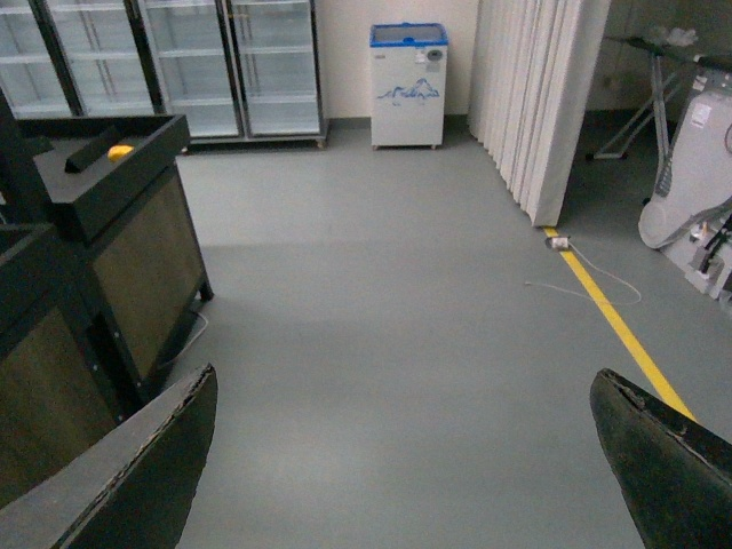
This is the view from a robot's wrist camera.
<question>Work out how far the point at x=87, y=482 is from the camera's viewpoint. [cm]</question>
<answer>6.5 cm</answer>
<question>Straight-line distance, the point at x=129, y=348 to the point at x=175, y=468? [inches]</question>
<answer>45.7 in</answer>
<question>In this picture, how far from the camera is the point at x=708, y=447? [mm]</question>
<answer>73 mm</answer>
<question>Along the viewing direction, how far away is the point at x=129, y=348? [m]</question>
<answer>1.101 m</answer>
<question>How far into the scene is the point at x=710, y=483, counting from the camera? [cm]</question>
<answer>6.9 cm</answer>
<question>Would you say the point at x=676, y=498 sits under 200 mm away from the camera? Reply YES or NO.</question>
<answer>YES</answer>
